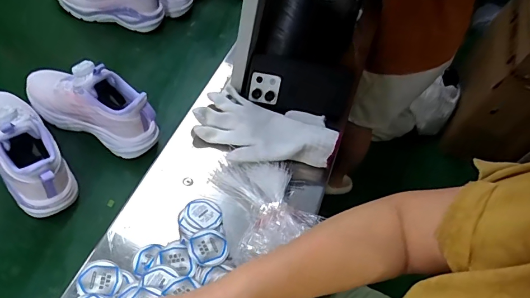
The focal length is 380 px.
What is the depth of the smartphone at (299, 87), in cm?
60.0
